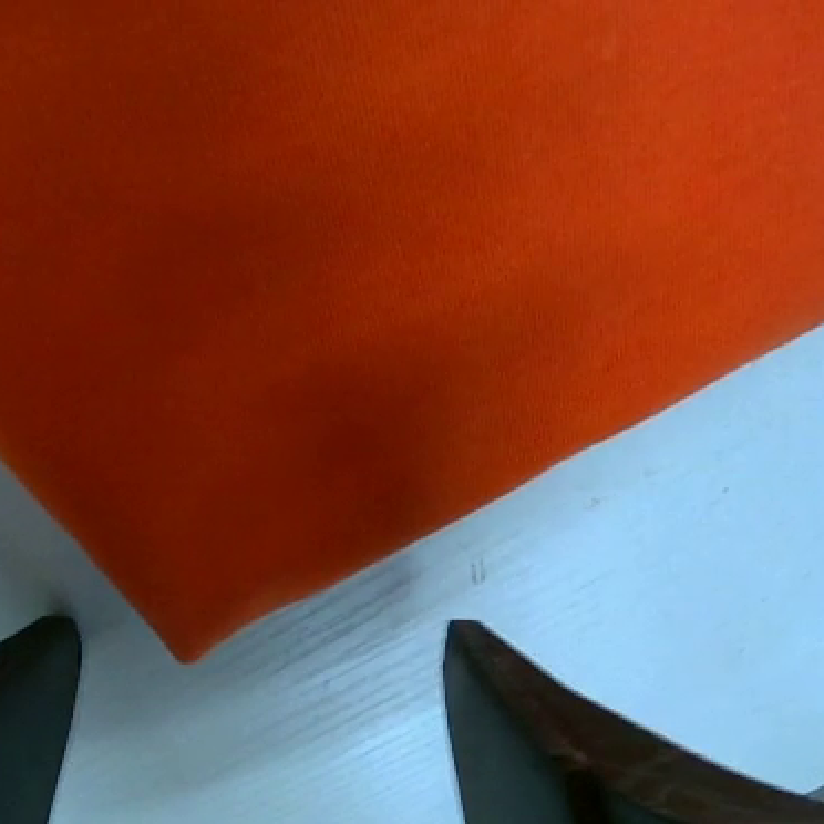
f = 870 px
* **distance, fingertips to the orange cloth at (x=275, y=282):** 7 centimeters.
